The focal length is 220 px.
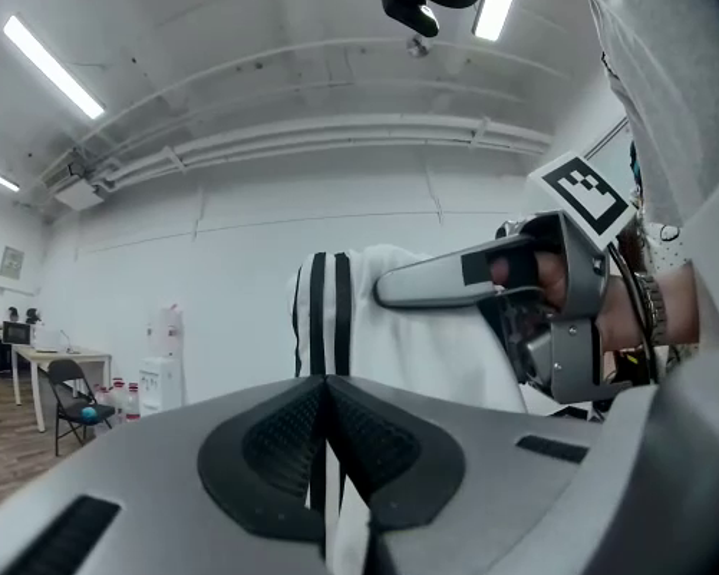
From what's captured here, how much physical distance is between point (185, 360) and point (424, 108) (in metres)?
3.69

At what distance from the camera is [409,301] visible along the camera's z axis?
0.464 ft

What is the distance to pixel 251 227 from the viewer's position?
1858 millimetres

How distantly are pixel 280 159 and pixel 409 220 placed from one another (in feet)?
5.03

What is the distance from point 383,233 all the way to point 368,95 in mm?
1590

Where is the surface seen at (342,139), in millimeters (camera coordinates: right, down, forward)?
(-115, -1297, 1656)

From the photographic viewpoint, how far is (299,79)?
1.69 meters

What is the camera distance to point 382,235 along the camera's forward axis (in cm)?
191.4

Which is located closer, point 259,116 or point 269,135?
point 269,135

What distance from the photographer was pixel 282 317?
1728mm

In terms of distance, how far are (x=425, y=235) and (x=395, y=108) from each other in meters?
1.58

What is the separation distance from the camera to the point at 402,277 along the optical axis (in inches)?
5.80

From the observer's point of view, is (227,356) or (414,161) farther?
(414,161)

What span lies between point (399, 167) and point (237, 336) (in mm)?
2293

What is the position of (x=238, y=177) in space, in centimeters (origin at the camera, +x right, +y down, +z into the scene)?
(-130.5, -122.7, 197.1)

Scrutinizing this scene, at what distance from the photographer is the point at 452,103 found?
1.97 metres

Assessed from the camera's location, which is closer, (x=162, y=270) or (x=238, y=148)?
(x=238, y=148)

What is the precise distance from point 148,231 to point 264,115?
2.00 m

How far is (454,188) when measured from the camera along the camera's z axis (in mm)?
2070

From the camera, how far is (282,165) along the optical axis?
6.625 feet

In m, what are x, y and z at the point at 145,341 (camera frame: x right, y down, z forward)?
(-1.875, 0.540, 1.359)
